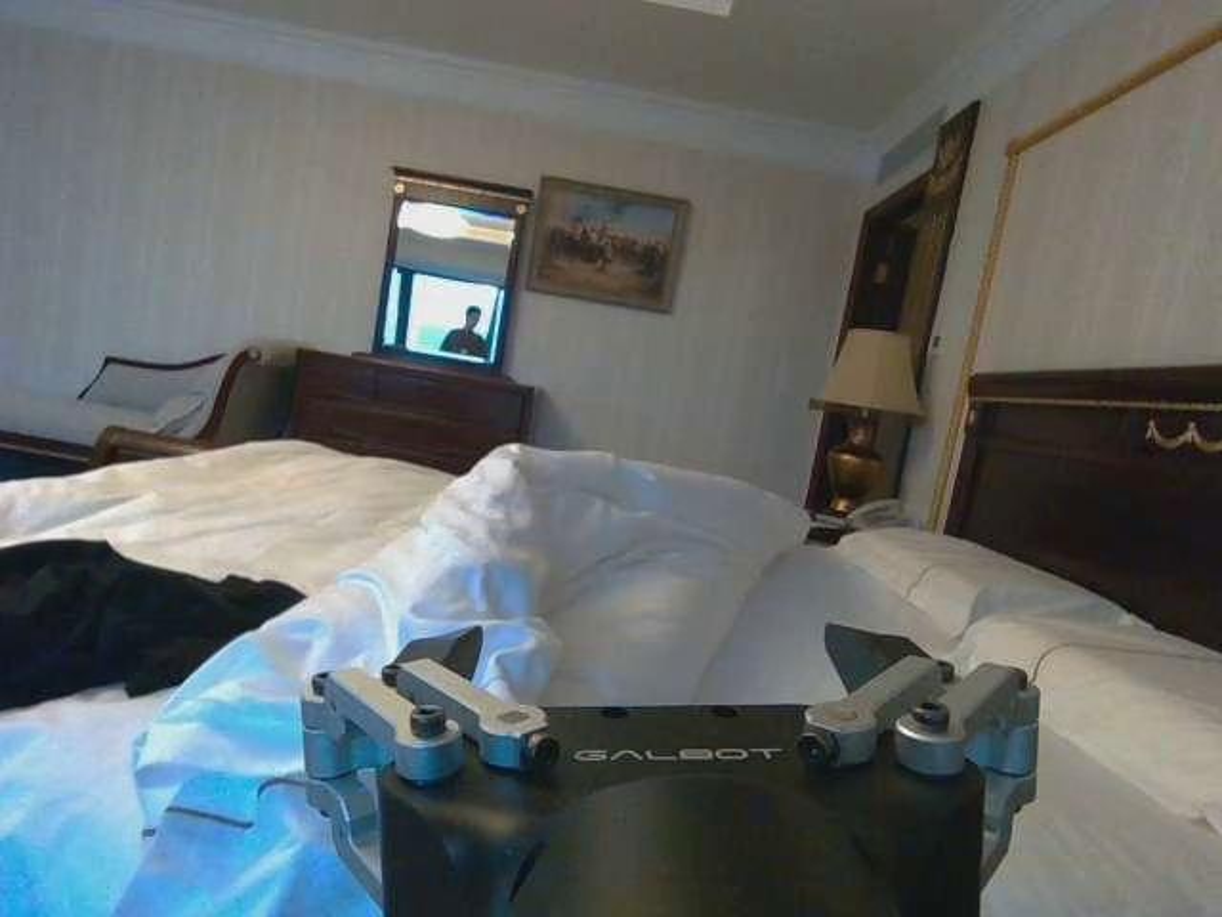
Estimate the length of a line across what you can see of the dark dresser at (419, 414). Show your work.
True span: about 113.7 cm
Edges: (295, 395), (527, 432)
Span in the image = sqrt((527 - 295)^2 + (432 - 395)^2) = 235 px
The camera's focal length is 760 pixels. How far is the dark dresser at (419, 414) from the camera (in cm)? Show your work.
Distance = focal length * true span / span in the image = 760 * 113.7 / 235 = 367.7 cm
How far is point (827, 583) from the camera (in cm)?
180.6
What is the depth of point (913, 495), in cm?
284.7
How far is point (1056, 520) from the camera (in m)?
1.916
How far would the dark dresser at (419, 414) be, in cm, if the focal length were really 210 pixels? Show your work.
Distance = focal length * true span / span in the image = 210 * 113.7 / 235 = 101.6 cm
